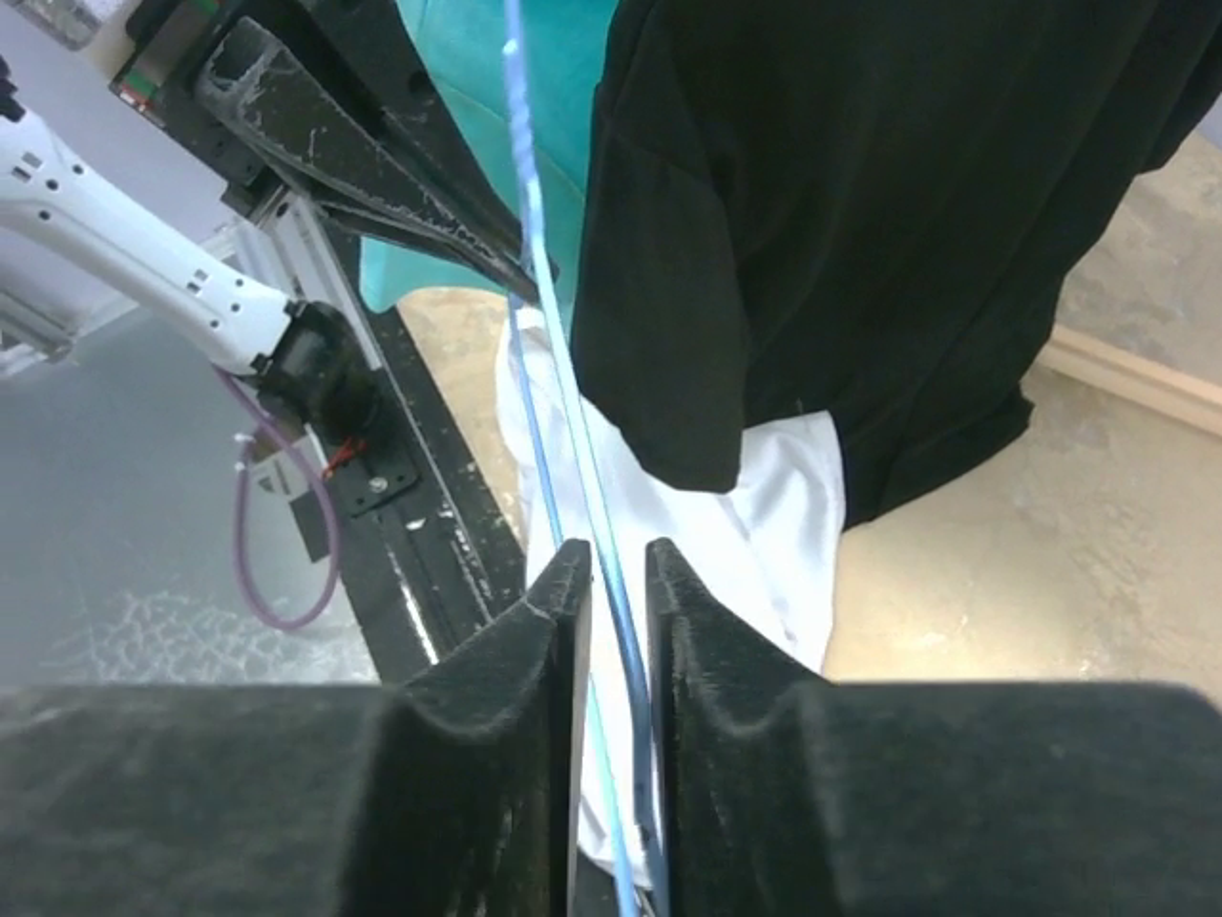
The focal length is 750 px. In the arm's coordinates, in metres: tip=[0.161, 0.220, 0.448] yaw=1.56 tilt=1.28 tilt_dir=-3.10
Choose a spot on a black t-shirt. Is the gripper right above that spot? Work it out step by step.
Black t-shirt: pixel (846, 201)
Spot straight below the gripper: (720, 711)
Offset right in the picture ≈ 0.088 m
Offset up in the picture ≈ 0.234 m
Picture right, in the arm's axes = (cos(yaw), sin(yaw)) = (cos(1.56), sin(1.56)) = (0.011, 1.000)
Picture up, in the arm's axes = (-sin(yaw), cos(yaw)) = (-1.000, 0.011)
Move = offset right · picture right + offset up · picture up = 0.088 · (0.011, 1.000) + 0.234 · (-1.000, 0.011) = (-0.233, 0.091) m
Target = tip + move = (0.161, 0.220) + (-0.233, 0.091) = (-0.072, 0.311) m
Distance to move = √((-0.233)² + 0.091²) = 0.250 m
Lined up (within 0.02 m)? 0.250 ≥ 0.02, so no
